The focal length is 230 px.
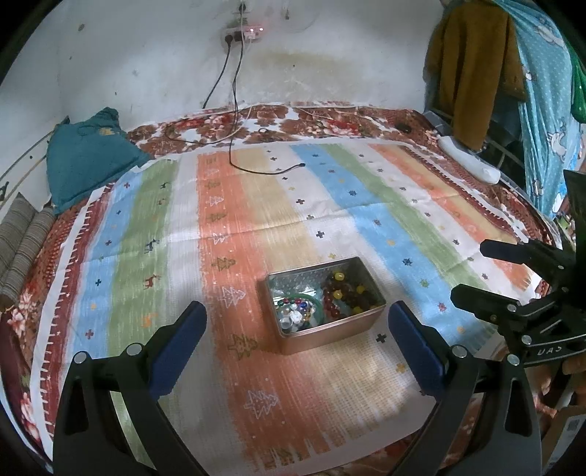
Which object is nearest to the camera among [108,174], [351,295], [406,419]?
[406,419]

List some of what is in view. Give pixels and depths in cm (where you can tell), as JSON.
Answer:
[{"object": "rectangular metal tin", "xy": [329, 331], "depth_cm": 25.7}, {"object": "black charger cable", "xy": [267, 173]}, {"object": "teal pillow", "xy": [88, 164]}, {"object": "striped cloth", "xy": [256, 220], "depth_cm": 46.1}]

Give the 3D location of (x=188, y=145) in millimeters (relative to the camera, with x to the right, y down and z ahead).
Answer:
(-411, -364, 721)

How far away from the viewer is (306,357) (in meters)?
0.27

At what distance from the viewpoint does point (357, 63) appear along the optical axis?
0.89 metres

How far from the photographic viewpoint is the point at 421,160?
32.29 inches

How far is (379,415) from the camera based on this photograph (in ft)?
0.67

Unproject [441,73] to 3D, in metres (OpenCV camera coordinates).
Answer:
(0.838, -0.973, 0.819)

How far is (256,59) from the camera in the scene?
2.532 ft

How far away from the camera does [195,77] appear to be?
0.74 m

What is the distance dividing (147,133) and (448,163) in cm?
139.1

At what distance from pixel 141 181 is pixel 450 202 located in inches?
37.96

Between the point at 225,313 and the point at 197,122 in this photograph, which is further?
the point at 197,122

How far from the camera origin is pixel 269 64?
31.68 inches

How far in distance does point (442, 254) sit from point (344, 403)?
1.248 feet

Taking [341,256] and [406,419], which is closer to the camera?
[406,419]

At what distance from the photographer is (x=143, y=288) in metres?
0.32

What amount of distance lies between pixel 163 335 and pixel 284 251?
1.095 feet
